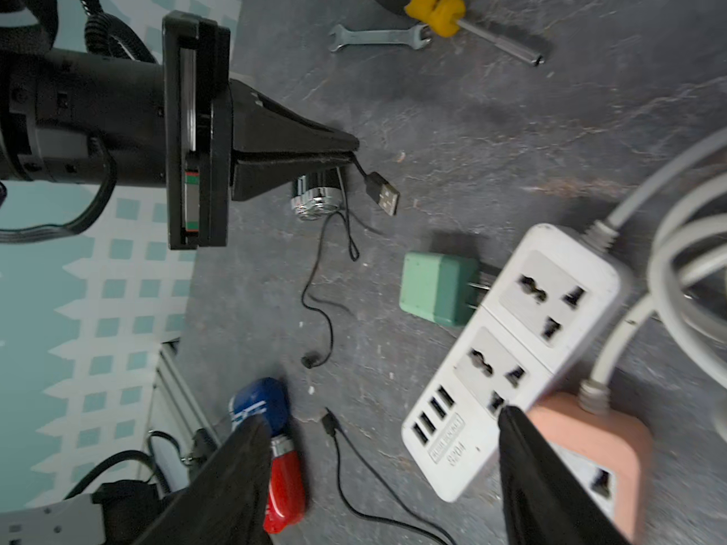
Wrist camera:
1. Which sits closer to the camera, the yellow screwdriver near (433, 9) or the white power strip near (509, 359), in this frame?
the white power strip
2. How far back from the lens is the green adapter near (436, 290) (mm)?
about 243 mm
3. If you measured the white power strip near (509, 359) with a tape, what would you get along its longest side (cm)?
about 16 cm
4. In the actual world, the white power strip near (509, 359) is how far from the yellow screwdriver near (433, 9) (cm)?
about 22 cm
